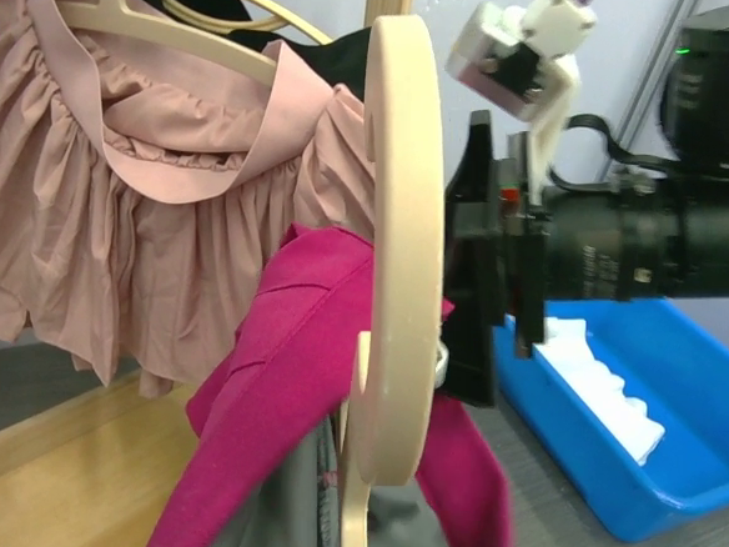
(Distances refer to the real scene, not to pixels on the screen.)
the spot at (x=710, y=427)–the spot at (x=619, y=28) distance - 22 inches.
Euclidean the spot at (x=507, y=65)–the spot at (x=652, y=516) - 19 inches.
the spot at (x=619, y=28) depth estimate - 31 inches.
